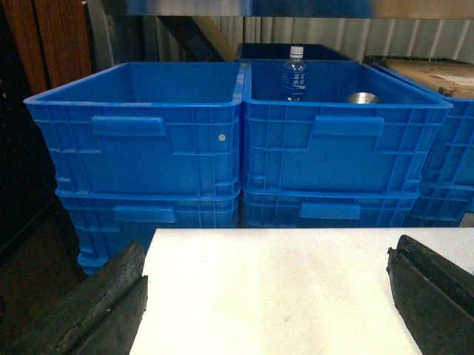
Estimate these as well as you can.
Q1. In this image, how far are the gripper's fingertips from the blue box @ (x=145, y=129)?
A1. Distance from the claw tips to the blue box @ (x=145, y=129) is estimated at 361 millimetres.

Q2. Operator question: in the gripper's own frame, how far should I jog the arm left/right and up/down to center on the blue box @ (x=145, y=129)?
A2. To line the gripper up with the blue box @ (x=145, y=129) in its own frame, it should move 141 millimetres to the left and 75 millimetres down.

